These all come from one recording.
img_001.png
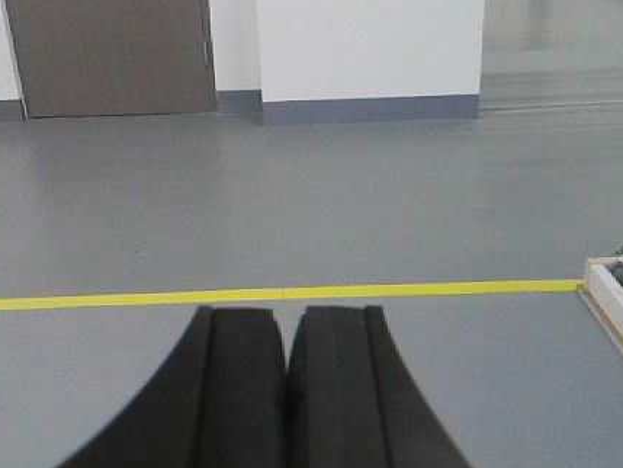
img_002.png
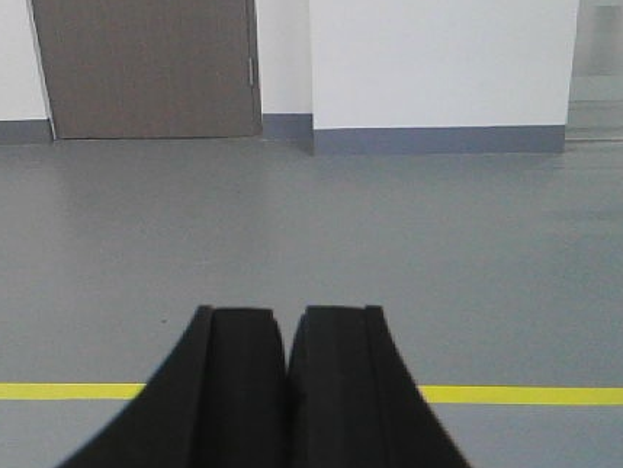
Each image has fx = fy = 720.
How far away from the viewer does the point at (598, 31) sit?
Approximately 264 centimeters.
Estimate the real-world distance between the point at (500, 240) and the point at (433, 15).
Looks like 93 centimeters.
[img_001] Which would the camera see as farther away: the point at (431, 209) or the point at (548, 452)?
The point at (431, 209) is the farther one.
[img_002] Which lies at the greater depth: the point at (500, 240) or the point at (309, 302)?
Farther: the point at (500, 240)
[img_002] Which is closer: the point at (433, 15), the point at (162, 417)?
Closer: the point at (162, 417)
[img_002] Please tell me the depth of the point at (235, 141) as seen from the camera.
The point at (235, 141) sits about 300 centimeters away.
